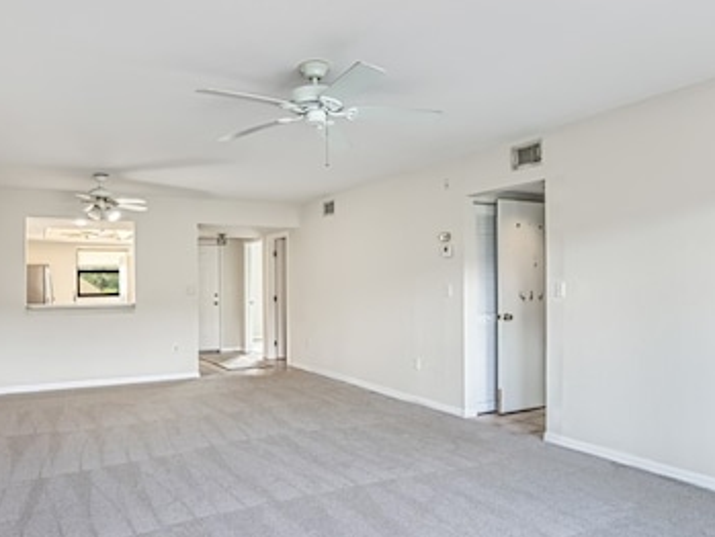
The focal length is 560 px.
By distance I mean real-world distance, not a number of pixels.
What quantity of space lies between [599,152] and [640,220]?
1.94ft

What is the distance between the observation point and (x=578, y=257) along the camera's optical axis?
4.08 meters

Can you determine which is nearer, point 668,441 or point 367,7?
point 367,7

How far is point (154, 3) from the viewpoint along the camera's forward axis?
2422 mm

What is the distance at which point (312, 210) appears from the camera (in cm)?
793

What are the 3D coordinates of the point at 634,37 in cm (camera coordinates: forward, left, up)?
(274, -133, 110)

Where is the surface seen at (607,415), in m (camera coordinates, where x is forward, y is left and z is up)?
(3.86, -1.76, -1.04)

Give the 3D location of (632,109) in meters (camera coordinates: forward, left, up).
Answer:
(3.73, -1.81, 1.03)

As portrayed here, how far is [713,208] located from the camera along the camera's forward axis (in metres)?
3.27

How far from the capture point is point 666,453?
11.4ft

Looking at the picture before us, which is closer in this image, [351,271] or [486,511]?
[486,511]

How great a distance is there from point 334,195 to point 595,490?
494 centimetres

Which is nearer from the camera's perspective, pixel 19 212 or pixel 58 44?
pixel 58 44

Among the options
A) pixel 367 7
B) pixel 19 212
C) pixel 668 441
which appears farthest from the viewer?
pixel 19 212

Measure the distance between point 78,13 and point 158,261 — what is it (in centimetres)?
518

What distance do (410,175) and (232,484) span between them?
3.61 m

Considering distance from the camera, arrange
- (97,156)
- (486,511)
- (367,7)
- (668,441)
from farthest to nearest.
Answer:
(97,156) > (668,441) > (486,511) > (367,7)

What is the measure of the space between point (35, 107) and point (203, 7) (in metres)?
1.98

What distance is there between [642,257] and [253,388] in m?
4.56

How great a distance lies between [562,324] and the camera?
4.20 metres

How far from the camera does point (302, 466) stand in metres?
3.73

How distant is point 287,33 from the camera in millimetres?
2686

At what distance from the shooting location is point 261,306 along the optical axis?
1013 centimetres
